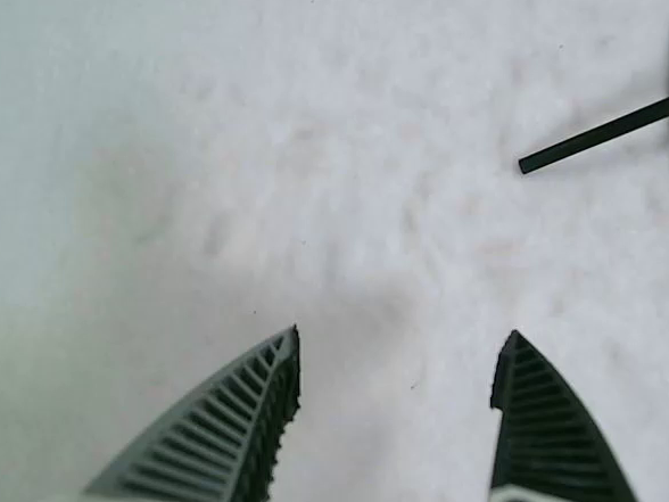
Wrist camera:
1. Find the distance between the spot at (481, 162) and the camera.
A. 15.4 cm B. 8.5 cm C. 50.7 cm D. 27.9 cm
A
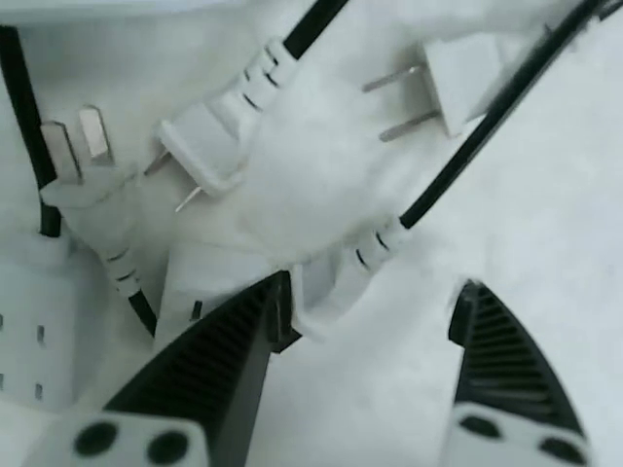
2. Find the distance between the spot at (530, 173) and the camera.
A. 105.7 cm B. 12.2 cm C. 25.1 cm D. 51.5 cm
B
